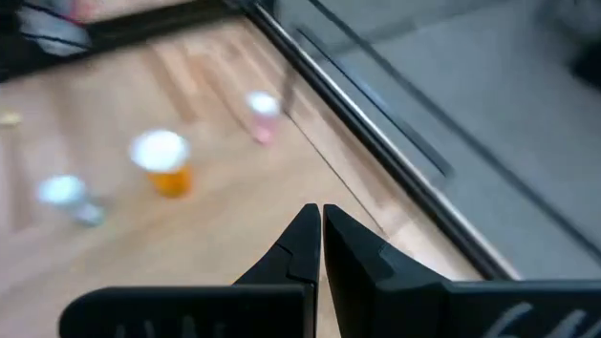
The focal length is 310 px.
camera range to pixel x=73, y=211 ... 28.5cm.
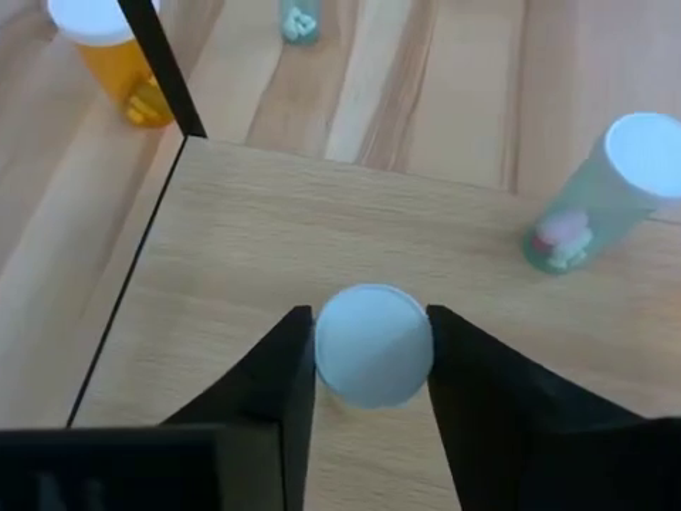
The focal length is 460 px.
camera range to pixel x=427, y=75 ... 26.4cm.
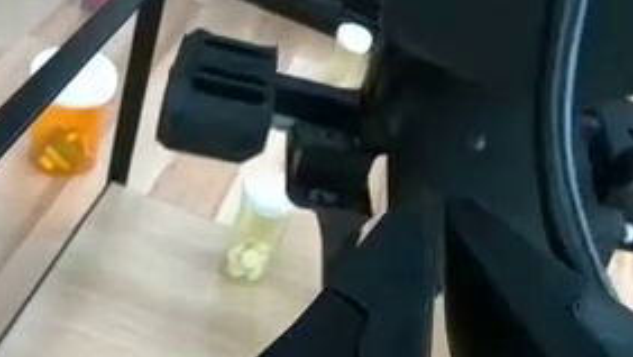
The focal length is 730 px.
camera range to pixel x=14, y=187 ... 43.4cm.
